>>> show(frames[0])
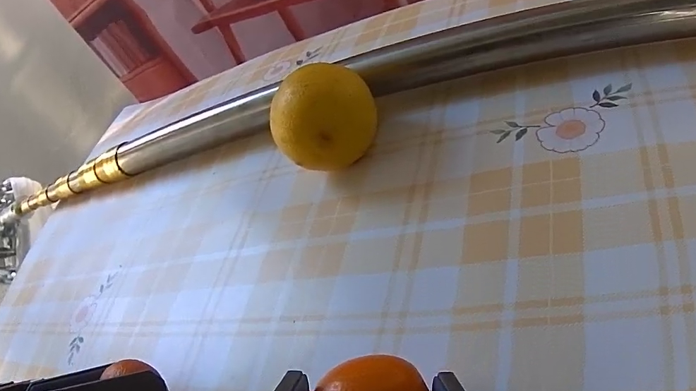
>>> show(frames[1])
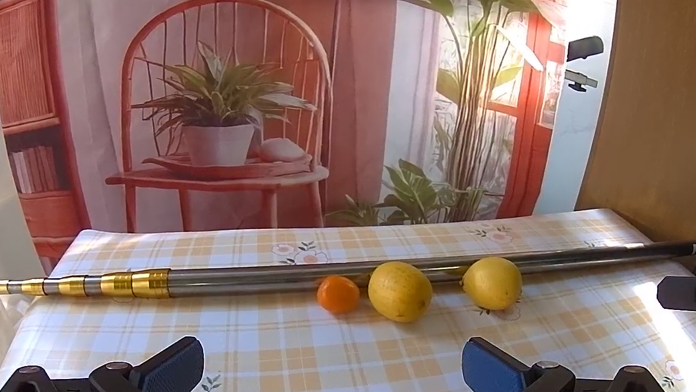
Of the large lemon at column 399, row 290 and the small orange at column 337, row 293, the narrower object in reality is the small orange.
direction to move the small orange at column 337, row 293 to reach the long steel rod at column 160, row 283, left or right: left
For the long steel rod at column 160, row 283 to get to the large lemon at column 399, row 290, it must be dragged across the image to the right.
